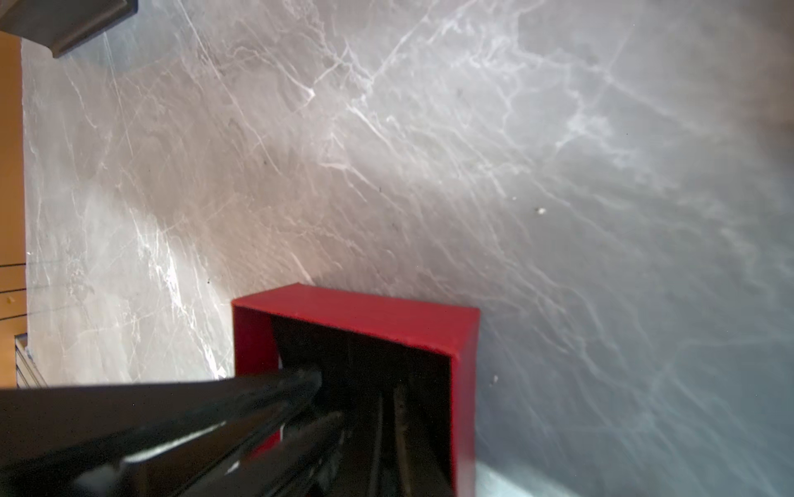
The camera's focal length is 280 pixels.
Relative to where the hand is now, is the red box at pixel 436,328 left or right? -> Right.
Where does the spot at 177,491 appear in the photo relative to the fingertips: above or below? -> Below.
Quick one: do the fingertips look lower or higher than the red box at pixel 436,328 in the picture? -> Lower.
